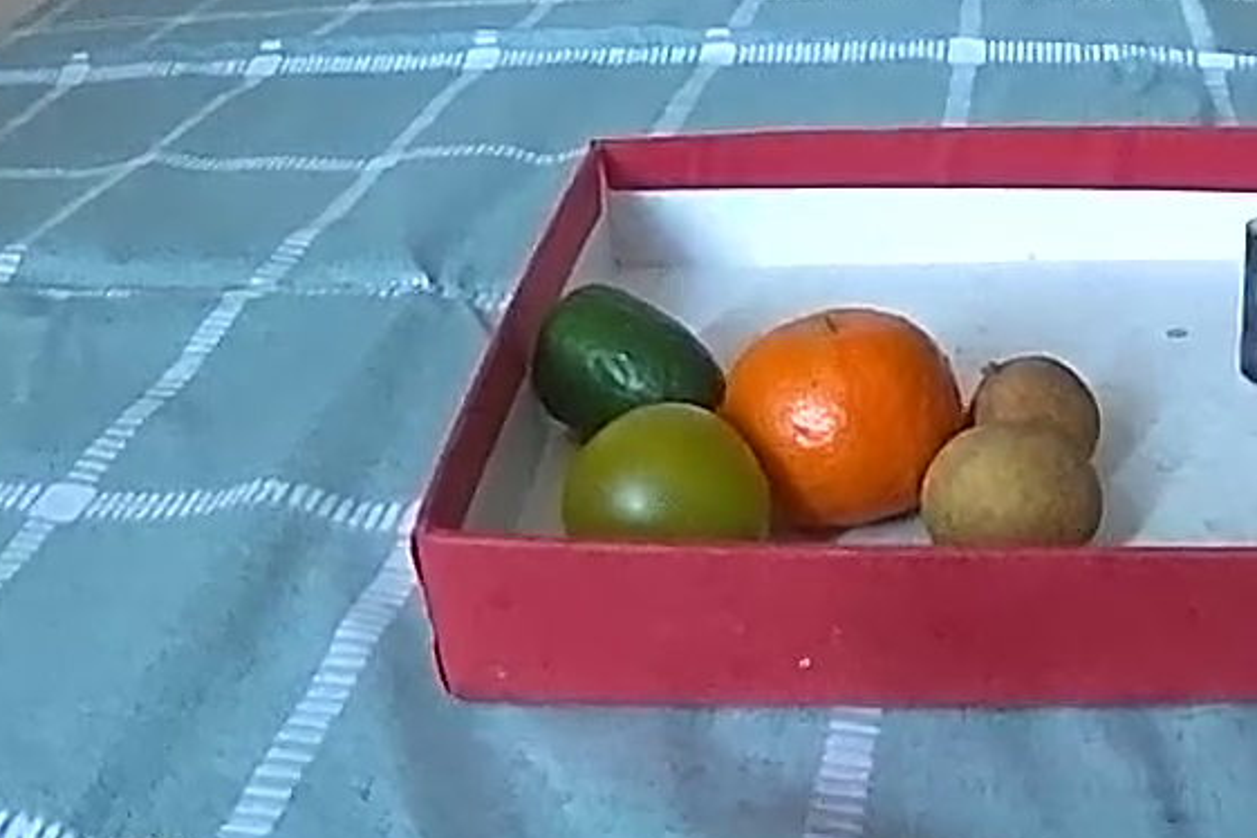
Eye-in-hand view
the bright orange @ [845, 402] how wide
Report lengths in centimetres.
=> roughly 3.9 cm
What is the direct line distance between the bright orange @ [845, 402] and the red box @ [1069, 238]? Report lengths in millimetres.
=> roughly 143 mm
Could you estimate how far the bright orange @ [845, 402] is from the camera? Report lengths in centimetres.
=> roughly 29.9 cm
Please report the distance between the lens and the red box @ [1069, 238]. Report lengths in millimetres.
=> roughly 419 mm
